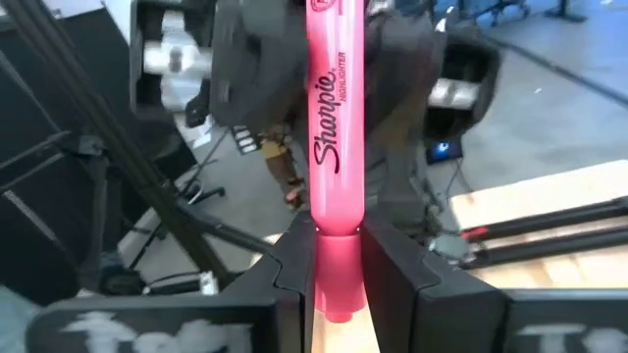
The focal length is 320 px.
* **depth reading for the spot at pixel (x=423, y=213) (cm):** 46.7
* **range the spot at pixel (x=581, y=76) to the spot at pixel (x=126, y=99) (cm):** 382.8
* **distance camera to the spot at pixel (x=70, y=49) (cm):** 39.0
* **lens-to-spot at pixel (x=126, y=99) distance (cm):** 285.0
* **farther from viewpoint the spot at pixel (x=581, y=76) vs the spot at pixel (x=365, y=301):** spot at pixel (x=581, y=76)
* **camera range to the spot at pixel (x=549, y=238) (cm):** 49.6
